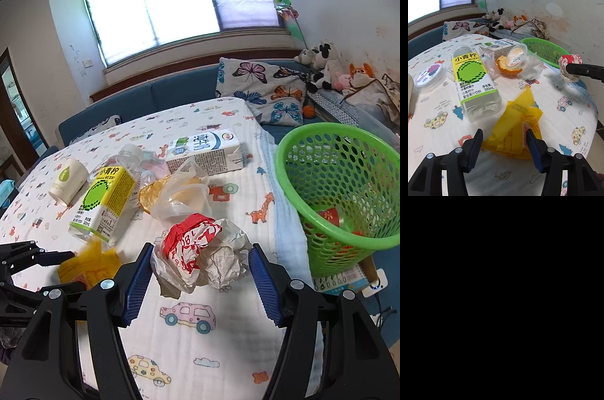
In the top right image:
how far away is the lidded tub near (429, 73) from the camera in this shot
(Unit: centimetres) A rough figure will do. approximately 19 cm
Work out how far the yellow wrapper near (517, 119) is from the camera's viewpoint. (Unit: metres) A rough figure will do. approximately 0.12 m
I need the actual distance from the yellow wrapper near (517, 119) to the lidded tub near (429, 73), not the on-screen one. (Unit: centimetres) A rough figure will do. approximately 23 cm
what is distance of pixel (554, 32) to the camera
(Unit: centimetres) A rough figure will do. approximately 80 cm
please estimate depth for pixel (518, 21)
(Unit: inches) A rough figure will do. approximately 37 in
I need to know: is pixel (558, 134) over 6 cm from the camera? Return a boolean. true
